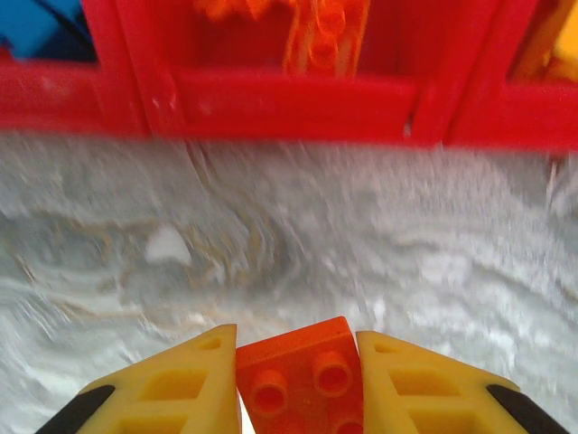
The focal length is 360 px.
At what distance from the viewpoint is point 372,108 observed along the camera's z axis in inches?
5.35

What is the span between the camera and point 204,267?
168mm

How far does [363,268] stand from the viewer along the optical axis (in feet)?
0.56

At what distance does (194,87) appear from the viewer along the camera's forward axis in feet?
0.43

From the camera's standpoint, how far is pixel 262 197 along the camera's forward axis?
0.17 m

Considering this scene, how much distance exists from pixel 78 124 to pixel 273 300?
0.11m

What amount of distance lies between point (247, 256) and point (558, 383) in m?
0.16

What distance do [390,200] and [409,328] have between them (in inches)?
2.42

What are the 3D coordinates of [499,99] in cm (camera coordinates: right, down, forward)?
(7.7, -4.4, 13.0)

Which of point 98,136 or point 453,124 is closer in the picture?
point 453,124

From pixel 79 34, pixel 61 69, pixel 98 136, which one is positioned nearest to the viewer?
pixel 61 69

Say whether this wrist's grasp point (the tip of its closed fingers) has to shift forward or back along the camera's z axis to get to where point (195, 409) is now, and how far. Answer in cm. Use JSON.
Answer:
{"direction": "back", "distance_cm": 3.6}

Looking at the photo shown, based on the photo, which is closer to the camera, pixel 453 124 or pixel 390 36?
pixel 453 124

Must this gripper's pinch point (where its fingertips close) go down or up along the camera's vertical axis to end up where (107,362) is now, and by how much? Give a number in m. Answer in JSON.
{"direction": "down", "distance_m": 0.032}

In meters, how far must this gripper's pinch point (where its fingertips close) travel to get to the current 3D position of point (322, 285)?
0.08

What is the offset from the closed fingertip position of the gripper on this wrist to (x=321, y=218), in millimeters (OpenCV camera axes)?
(12, -35, 79)

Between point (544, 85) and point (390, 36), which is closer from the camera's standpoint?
point (544, 85)

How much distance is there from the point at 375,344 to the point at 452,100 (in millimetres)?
97

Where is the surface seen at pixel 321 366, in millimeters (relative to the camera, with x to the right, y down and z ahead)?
(6, 33, 79)

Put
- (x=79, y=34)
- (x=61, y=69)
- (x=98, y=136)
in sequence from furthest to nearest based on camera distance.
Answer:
(x=98, y=136), (x=79, y=34), (x=61, y=69)

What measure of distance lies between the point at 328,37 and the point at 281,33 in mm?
30

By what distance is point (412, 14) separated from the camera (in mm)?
156

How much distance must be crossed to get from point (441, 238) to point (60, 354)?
0.19 meters

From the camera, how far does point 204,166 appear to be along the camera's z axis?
0.17m

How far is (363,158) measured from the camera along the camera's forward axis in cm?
17.6

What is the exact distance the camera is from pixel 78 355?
0.16m

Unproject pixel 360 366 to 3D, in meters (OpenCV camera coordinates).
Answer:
(0.015, 0.032, 0.076)
